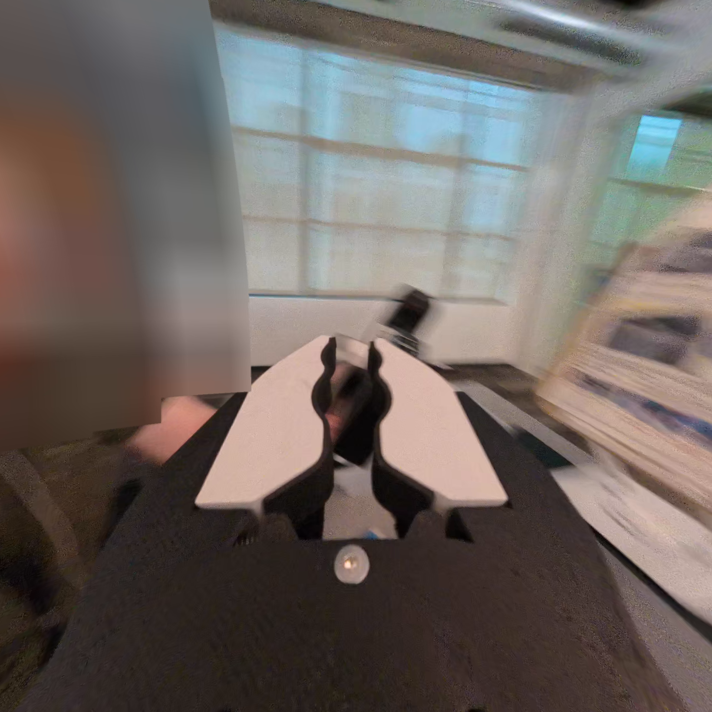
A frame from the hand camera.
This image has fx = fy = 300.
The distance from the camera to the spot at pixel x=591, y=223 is 3.0 m.
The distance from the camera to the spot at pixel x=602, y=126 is 2.7 m.
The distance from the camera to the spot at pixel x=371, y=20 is 2.3 m.
